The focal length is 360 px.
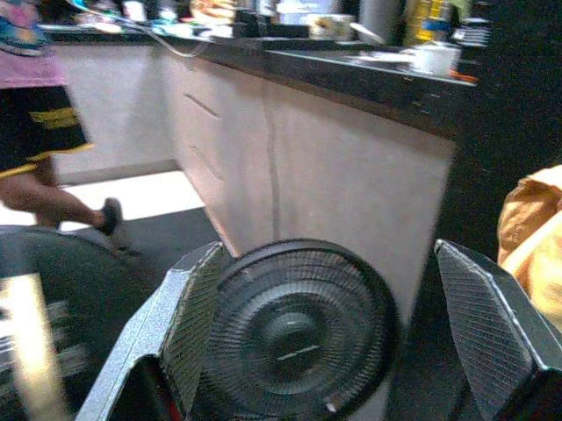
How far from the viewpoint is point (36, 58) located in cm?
89.8

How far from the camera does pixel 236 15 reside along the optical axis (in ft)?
2.896

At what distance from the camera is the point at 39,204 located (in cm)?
102.8

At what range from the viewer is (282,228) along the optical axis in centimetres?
89.2

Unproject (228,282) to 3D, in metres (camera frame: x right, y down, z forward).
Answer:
(-0.075, 0.103, 0.487)

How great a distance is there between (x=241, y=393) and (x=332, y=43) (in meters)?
0.782

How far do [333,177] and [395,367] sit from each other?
326mm

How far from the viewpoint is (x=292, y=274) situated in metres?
0.508

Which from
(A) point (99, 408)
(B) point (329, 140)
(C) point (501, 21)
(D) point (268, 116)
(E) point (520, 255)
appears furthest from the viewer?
(D) point (268, 116)

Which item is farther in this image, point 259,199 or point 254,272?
point 259,199

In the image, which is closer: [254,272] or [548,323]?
[548,323]

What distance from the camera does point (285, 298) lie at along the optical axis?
508mm

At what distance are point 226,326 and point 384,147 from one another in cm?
33.3

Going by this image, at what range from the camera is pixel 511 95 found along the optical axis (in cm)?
27.7

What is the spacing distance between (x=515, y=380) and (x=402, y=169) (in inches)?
17.59

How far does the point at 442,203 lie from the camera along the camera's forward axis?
36.2 centimetres

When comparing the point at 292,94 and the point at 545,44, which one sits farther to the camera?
the point at 292,94

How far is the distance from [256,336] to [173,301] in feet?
1.475

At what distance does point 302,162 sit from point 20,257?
0.542m

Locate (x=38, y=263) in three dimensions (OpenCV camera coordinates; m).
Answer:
(-0.201, 0.047, 0.293)

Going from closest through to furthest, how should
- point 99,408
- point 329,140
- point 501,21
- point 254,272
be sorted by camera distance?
point 99,408
point 501,21
point 254,272
point 329,140

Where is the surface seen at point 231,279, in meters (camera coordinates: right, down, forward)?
(-0.072, 0.098, 0.488)

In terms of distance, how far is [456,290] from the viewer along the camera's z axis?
96 mm
